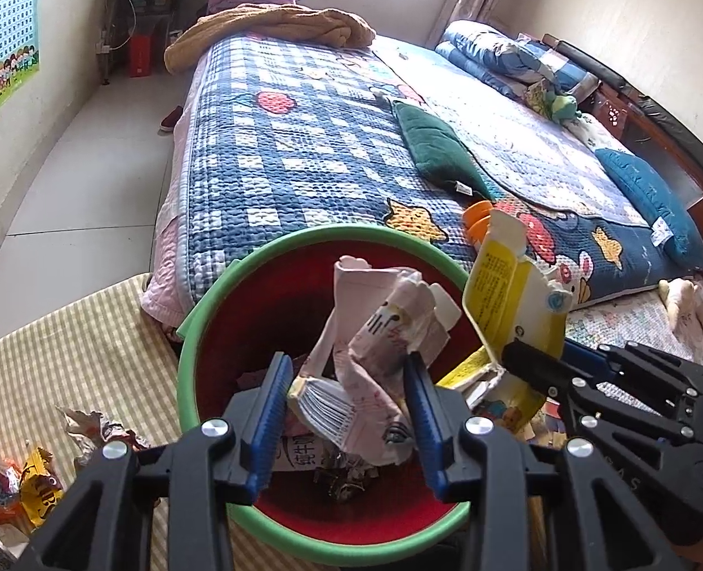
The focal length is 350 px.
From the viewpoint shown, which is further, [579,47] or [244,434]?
[579,47]

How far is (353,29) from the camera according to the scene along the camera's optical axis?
1045 mm

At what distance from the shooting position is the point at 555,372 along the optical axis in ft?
0.46

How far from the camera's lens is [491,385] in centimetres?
15.0

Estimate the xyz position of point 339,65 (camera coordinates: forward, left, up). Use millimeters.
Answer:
(883, 33, 653)

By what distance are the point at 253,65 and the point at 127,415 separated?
0.78 m

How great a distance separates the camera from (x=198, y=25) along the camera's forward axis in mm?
888

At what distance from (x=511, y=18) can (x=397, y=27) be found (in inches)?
41.29

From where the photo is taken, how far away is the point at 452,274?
0.913 ft

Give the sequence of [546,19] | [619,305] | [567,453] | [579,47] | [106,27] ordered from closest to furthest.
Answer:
[567,453]
[619,305]
[106,27]
[579,47]
[546,19]

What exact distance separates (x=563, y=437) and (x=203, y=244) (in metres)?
0.53

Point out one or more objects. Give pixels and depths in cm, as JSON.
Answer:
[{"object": "checked mat", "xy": [70, 349], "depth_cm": 25.4}, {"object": "bed", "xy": [306, 146], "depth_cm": 50.5}, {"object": "yellow carton", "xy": [503, 293], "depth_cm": 16.3}, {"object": "bin", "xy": [194, 349], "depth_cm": 19.8}, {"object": "pink carton", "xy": [379, 338], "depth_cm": 10.6}]

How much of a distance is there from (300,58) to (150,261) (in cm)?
72.5

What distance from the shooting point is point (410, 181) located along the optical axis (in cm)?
54.7

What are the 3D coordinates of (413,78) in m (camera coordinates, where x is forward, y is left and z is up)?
(1.023, -0.215, 0.707)

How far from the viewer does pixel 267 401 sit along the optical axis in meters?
0.09

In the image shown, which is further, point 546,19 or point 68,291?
point 546,19

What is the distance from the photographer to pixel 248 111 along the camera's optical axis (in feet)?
1.71
